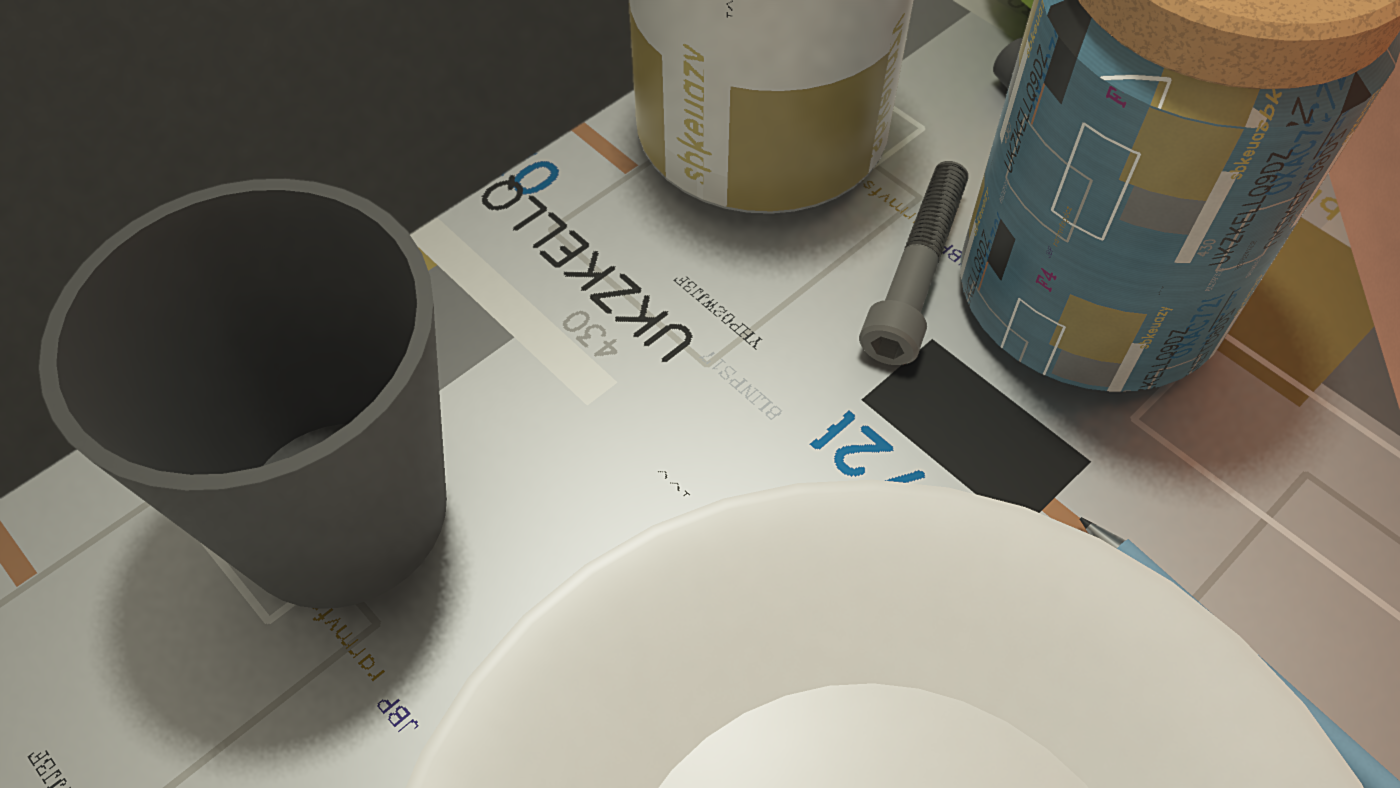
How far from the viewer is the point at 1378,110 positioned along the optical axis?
1.051ft

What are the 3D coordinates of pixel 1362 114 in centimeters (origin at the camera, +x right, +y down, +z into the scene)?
(12.9, -5.4, 23.3)

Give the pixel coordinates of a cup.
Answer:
[263,378]

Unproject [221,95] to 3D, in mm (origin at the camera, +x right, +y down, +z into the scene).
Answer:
(-243, -152, 610)

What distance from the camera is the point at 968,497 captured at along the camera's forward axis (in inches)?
10.52

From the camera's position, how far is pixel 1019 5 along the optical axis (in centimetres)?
38.6

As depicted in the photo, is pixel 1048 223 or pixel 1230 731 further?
pixel 1048 223

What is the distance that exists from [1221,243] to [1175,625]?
0.081 metres

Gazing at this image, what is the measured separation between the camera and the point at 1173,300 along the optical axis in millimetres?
267

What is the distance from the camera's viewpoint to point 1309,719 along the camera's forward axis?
24.0 centimetres

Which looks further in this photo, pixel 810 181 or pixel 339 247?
pixel 810 181

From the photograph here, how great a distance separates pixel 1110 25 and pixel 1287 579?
13.6 centimetres

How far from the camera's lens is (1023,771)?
0.817 feet

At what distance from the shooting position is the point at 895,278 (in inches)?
12.26

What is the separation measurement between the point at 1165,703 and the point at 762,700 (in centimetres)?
8.3

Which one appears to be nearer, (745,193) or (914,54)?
(745,193)

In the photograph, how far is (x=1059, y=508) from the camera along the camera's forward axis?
0.287 metres
